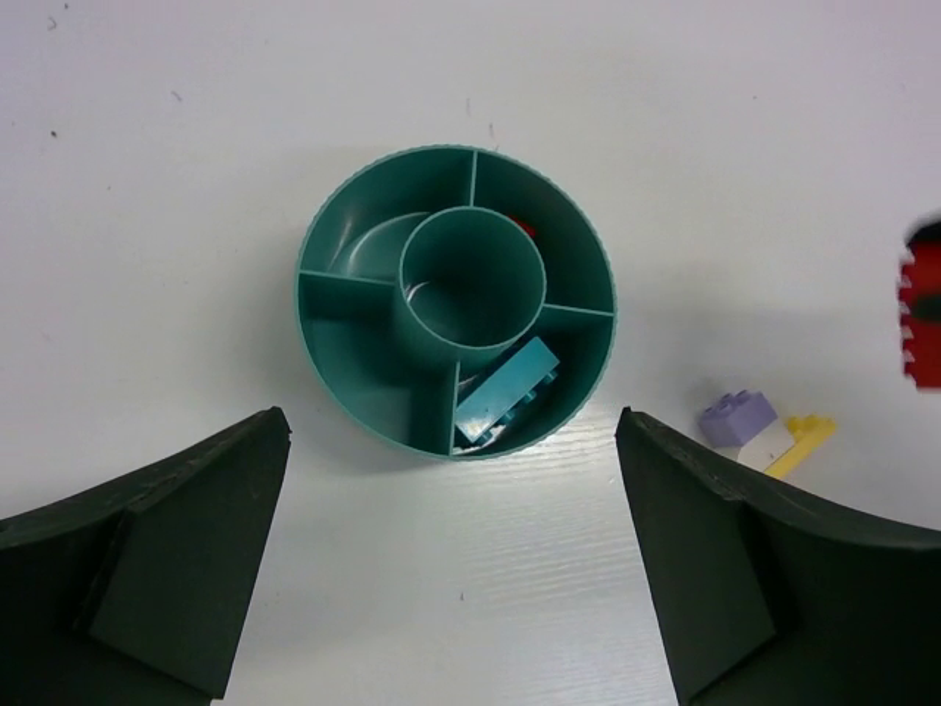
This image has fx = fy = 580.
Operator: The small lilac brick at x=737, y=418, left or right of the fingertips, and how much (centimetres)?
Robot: right: 16.6cm
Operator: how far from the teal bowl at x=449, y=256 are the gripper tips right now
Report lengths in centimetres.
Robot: ~15.7cm
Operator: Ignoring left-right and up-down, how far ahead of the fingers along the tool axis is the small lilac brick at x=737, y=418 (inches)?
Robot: ~4.4in
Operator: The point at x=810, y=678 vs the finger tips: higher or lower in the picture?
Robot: lower
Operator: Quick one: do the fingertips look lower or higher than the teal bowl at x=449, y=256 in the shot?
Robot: lower
